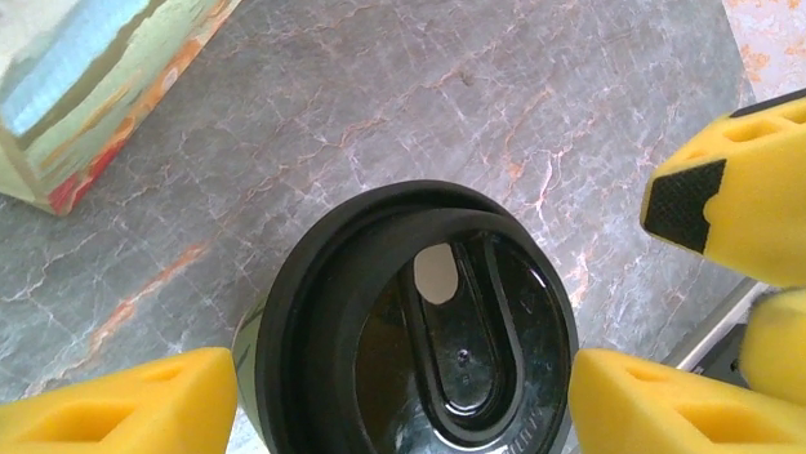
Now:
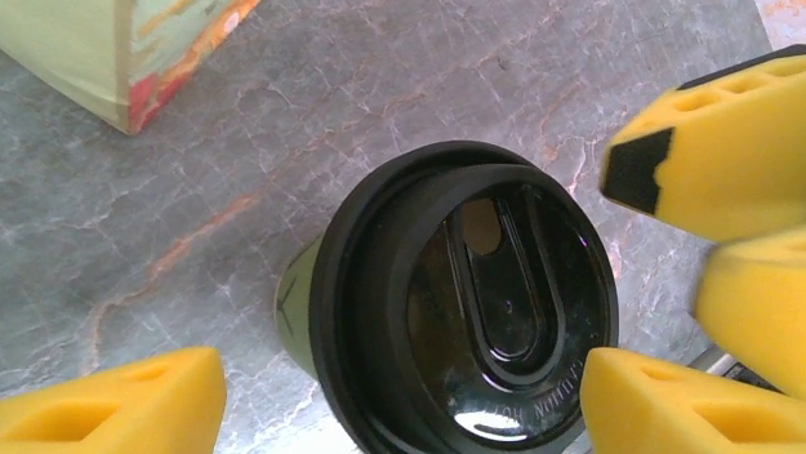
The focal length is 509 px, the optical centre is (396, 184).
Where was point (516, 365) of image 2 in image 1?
moved
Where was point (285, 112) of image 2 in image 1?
[235, 152]
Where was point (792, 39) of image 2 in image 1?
[755, 31]
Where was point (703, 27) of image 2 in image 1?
[669, 24]
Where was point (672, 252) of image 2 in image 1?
[638, 259]
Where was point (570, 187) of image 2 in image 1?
[537, 204]
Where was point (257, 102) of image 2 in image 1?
[203, 143]
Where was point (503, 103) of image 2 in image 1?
[467, 121]
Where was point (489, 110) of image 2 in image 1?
[453, 130]
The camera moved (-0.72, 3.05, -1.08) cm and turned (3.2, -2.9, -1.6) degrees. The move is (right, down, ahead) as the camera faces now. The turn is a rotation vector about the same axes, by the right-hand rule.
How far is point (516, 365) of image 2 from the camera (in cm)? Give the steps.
Same point in image 1: it moved, so can't triangulate
Estimated depth ≈ 12.9 cm
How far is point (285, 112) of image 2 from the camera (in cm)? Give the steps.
Same point in image 1: (235, 152)
Lens distortion: small
Corrected for the turn = (235, 152) rotated by (-3.2, 2.9, 1.6) degrees = (264, 177)
Parallax in y = 177 - 112 = 65 px
Pixels from centre = 177 - 184 = -7 px
Depth = (focal length * move down - pixels from centre * move ahead) / parallax = (509 * 3.05 - (-7) * (-1.08)) / 65 = (1552.45 - 7.56) / 65 = 1544.89 / 65 = 23.8 cm
